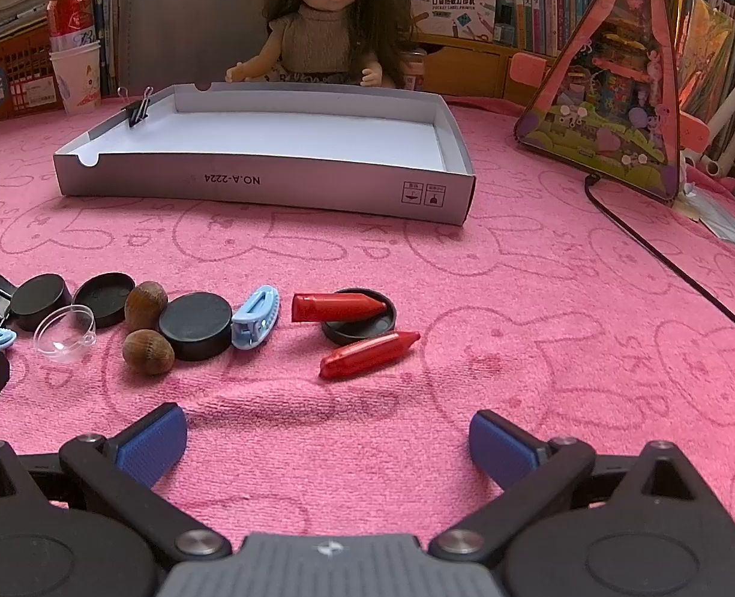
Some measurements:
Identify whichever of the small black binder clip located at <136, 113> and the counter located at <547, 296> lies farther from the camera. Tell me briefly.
Looks like the small black binder clip.
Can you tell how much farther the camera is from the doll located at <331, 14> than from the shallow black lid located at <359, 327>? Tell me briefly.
Around 24.7 cm deeper.
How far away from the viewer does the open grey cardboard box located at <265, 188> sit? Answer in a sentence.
The camera is 27.3 cm from the open grey cardboard box located at <265, 188>.
